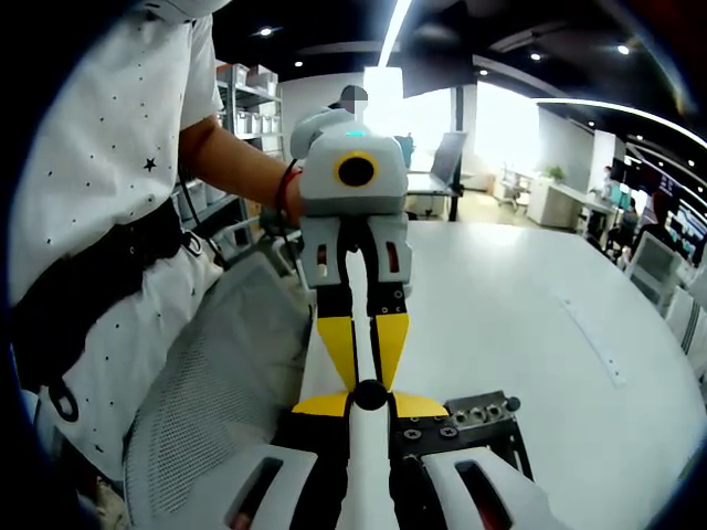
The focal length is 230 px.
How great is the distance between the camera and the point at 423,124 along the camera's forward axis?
3403 mm

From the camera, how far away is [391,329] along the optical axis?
0.453 feet

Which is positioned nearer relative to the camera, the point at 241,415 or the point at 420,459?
the point at 420,459

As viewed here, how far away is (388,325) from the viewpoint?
5.48 inches

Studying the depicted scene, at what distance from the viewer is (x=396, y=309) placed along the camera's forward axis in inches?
5.69

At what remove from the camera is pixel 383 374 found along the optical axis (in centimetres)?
12.8

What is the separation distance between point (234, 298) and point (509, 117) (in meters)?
5.072

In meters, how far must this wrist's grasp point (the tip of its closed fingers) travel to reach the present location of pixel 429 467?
0.078

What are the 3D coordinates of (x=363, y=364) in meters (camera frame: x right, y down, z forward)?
(0.001, 0.128, 0.339)

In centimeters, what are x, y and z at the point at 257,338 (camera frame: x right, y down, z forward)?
(-15.4, 8.5, 31.3)

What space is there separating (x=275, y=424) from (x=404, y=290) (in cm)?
26.0

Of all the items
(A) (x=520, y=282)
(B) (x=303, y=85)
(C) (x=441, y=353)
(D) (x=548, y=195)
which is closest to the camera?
(C) (x=441, y=353)

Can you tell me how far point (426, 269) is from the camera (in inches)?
21.68

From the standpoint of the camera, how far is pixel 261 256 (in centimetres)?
34.9

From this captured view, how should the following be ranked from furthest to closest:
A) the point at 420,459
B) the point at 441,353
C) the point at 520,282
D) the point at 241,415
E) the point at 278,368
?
the point at 520,282 → the point at 441,353 → the point at 278,368 → the point at 241,415 → the point at 420,459

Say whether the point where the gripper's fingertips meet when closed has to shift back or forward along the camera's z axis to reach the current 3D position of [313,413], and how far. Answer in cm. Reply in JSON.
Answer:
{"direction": "back", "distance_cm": 4.6}

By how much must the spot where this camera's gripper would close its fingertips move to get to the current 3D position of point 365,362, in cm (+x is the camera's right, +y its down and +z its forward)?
(-0.1, 6.4, 21.7)

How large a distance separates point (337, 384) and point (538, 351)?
0.357 m

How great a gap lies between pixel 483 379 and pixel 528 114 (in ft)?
17.101

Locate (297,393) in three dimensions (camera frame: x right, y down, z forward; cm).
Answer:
(-9.9, 17.1, 31.6)

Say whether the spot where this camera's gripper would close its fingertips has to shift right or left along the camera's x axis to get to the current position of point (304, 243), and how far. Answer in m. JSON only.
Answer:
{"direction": "left", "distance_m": 0.046}

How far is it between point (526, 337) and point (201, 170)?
0.614m

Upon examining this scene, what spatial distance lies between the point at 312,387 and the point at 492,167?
481.6cm

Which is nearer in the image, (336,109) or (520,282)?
(336,109)

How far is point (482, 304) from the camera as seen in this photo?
442mm

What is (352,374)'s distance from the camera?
0.421 ft

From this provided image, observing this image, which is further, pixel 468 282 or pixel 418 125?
pixel 418 125
